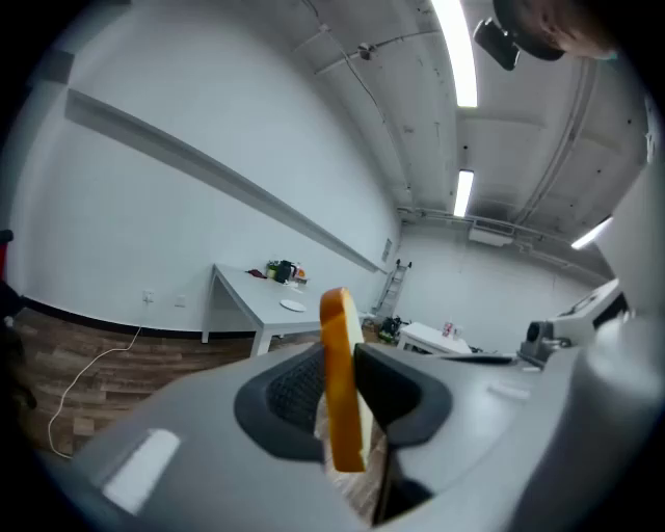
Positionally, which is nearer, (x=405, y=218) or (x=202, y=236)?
(x=202, y=236)

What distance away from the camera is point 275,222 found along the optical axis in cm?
146.3

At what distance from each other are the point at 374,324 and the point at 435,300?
1.64 m

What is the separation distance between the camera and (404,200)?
10.315 ft

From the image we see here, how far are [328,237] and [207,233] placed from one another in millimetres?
1443

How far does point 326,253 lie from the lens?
2.16 meters

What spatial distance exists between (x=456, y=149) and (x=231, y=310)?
3368 millimetres

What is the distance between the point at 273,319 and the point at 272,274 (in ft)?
3.12

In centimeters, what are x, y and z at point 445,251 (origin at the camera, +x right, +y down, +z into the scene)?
(279.8, -35.6, 346.9)

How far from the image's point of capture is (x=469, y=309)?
9.573 ft

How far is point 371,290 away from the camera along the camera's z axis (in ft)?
12.14

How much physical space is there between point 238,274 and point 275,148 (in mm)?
1090

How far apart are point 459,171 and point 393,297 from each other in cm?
307.6

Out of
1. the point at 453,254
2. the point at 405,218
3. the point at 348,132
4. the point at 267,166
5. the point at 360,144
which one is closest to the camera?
the point at 267,166

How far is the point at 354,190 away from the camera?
6.844ft

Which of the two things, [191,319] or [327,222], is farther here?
[327,222]

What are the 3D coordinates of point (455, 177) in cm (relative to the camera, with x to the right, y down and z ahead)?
(203.7, -149.6, 203.4)

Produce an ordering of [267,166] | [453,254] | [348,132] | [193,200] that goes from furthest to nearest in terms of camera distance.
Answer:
1. [453,254]
2. [348,132]
3. [267,166]
4. [193,200]

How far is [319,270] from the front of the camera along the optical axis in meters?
2.13

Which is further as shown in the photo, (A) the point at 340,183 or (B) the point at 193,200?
(A) the point at 340,183

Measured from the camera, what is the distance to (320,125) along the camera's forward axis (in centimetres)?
134.0

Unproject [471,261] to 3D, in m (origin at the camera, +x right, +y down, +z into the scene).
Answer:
(3.318, -0.115, 3.092)

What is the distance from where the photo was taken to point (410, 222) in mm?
4012
